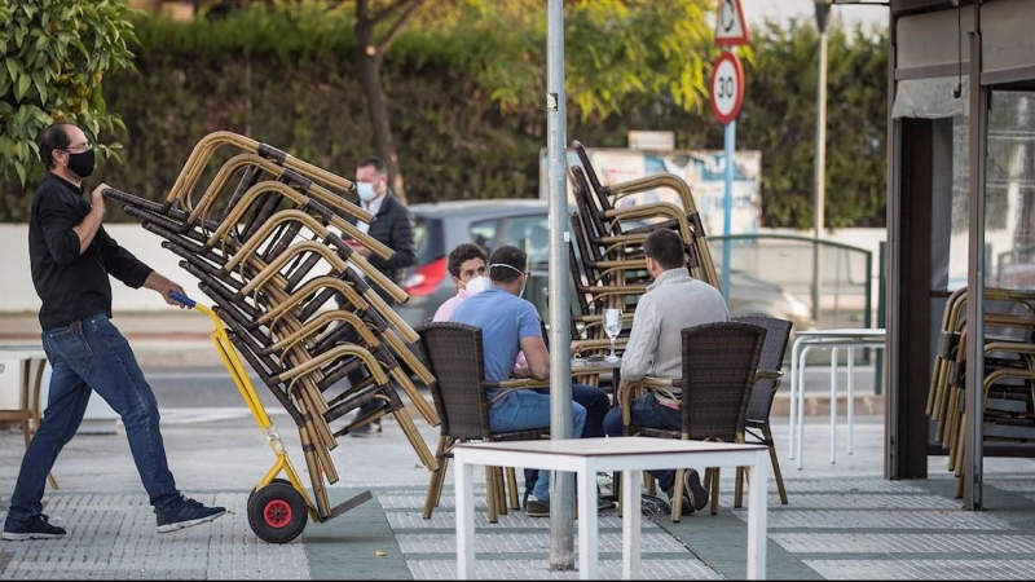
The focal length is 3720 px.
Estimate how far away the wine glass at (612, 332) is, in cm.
1873.4
